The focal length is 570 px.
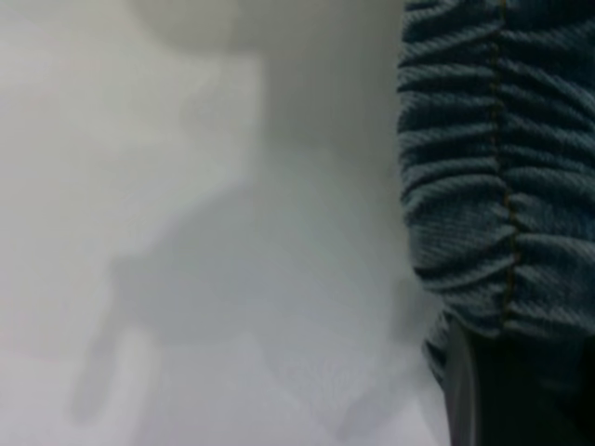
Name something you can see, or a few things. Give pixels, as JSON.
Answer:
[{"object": "ruffled waistband", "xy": [492, 167]}]

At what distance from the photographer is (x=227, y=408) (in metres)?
0.182

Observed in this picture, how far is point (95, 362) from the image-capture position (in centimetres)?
17.4

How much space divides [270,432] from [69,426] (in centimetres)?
6.3

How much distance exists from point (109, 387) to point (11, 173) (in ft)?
0.231

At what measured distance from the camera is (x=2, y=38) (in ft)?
0.468

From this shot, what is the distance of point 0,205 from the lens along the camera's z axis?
0.506ft

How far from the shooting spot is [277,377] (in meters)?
0.181

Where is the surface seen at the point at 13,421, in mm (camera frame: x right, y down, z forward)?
(-88, 58, 174)

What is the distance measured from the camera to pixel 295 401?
184 millimetres

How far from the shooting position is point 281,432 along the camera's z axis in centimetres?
18.6

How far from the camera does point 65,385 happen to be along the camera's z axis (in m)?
0.175

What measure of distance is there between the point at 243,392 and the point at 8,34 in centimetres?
12.0

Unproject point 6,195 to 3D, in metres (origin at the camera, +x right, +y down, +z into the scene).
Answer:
(-0.080, -0.009, 0.154)
